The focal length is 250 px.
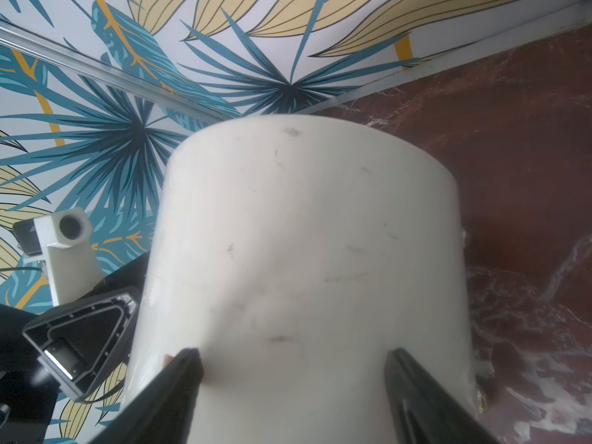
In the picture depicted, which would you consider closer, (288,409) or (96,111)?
(288,409)

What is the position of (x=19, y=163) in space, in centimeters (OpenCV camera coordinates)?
(-57.4, -11.3, 50.0)

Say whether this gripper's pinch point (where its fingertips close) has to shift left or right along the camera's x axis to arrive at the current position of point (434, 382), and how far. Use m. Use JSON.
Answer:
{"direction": "right", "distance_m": 0.043}

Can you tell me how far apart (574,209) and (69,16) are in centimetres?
69.1

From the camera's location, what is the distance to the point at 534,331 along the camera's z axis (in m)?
0.198

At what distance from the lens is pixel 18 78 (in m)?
0.485

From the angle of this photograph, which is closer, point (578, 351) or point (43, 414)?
point (578, 351)

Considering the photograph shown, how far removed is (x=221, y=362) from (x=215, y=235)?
43mm

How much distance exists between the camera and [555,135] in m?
0.203

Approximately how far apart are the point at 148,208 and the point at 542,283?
0.734 meters

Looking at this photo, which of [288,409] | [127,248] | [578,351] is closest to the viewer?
[288,409]

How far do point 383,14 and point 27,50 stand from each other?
666 mm

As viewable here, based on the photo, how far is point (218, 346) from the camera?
0.299 ft

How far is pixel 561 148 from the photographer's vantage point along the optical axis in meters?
0.200

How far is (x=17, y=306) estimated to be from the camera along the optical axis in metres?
0.525

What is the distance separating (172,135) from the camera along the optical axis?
0.656 meters

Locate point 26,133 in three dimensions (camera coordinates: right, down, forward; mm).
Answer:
(-561, -171, 500)

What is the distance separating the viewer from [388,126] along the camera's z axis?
33.3cm

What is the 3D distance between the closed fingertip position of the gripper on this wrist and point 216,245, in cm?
5.1

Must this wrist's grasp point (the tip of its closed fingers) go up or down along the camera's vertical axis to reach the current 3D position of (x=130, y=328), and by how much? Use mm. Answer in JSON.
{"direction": "down", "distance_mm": 25}

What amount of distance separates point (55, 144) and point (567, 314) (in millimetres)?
827

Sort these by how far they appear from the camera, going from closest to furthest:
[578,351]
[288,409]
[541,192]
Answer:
[288,409], [578,351], [541,192]

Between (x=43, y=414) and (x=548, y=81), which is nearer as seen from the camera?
(x=548, y=81)

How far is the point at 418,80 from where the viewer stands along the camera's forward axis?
30.8 centimetres

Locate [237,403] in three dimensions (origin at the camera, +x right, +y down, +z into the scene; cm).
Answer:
(-2.1, 5.9, 8.7)

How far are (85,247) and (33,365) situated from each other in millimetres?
117

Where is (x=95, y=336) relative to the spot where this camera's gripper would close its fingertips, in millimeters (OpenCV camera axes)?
(-150, 32, 90)
